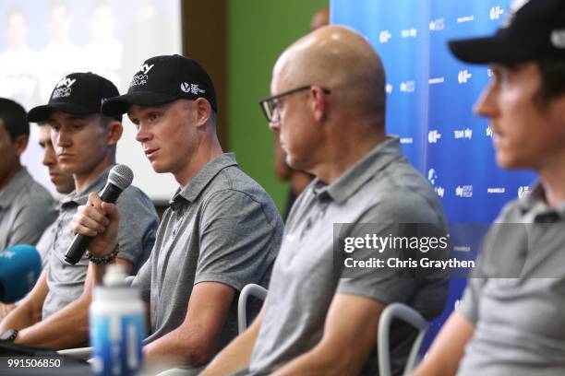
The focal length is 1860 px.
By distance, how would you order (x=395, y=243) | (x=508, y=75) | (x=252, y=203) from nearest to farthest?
(x=508, y=75) < (x=395, y=243) < (x=252, y=203)

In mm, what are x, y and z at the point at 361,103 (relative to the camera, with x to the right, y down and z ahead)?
(169, -181, 3996)

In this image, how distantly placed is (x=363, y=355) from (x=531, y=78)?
0.85m

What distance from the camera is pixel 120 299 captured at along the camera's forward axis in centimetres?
278

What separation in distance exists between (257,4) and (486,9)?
4687mm

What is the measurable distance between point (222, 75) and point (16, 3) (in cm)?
164

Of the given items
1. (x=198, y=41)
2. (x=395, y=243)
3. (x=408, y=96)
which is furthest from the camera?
(x=198, y=41)

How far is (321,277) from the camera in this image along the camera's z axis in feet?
12.4

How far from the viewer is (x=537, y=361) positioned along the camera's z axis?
2.84 meters

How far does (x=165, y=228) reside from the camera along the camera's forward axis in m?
5.44

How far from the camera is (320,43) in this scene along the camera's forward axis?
159 inches

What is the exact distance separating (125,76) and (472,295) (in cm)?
774

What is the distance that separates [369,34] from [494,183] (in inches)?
49.4

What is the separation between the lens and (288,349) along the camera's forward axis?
12.6ft

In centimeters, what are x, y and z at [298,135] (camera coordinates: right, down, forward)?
(4, -12, 409)

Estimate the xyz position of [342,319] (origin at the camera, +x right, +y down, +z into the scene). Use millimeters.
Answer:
(114, 251, 3551)

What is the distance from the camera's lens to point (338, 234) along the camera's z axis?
3.78 m

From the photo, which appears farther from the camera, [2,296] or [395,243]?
[2,296]

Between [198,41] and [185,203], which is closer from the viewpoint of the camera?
[185,203]

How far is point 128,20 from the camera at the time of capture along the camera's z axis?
1090cm

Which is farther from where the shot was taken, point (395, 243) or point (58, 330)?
point (58, 330)

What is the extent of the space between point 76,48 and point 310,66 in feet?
23.7

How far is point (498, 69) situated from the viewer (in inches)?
121
